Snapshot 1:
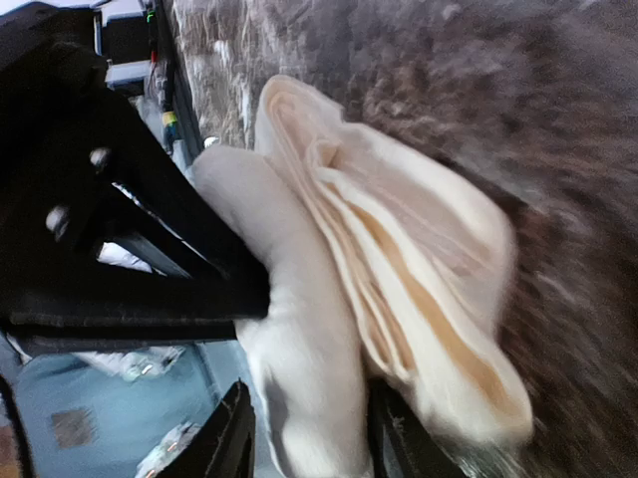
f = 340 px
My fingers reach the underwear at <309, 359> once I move 0.0 cm to the left, 2.5 cm up and 0.1 cm back.
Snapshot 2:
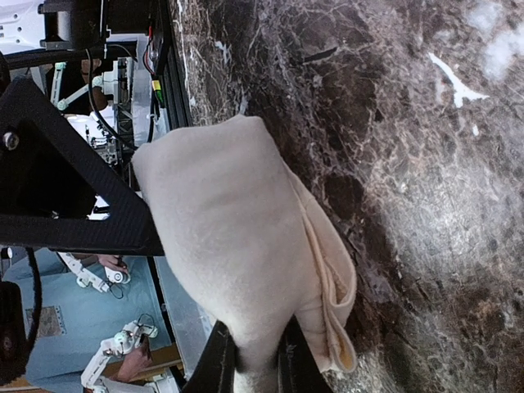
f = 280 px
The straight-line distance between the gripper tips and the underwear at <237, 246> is 4.0 cm.
